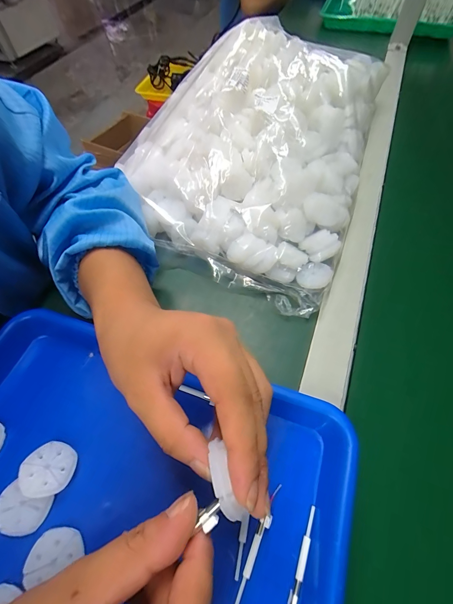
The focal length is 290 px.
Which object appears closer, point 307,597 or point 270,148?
point 307,597

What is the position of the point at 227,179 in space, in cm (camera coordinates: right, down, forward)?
(0.1, -14.4, 33.5)

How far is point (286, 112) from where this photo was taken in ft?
1.193

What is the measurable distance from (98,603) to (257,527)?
0.398ft

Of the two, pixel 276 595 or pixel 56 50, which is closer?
pixel 276 595

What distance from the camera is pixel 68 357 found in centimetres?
28.6

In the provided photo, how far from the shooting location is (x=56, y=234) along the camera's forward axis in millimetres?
248

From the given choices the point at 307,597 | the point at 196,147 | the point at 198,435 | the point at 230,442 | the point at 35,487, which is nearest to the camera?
the point at 230,442

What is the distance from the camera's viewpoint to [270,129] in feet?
1.132

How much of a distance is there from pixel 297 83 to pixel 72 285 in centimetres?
38.9

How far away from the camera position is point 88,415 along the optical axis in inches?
10.46

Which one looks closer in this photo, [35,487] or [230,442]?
[230,442]

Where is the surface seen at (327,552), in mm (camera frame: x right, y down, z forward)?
(71, 176, 200)

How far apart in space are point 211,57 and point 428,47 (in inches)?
23.57

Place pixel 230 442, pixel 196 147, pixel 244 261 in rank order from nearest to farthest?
pixel 230 442, pixel 244 261, pixel 196 147

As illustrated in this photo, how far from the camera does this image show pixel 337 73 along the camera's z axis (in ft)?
1.316

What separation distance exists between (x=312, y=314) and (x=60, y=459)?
259 millimetres

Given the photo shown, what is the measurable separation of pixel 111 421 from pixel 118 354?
0.116 m

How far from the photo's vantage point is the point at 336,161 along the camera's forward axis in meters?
0.369

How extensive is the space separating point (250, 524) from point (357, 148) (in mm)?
471

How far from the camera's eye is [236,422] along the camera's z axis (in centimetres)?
13.8

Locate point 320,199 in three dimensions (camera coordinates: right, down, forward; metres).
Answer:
(0.112, -0.122, 0.340)

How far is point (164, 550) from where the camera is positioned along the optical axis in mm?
128
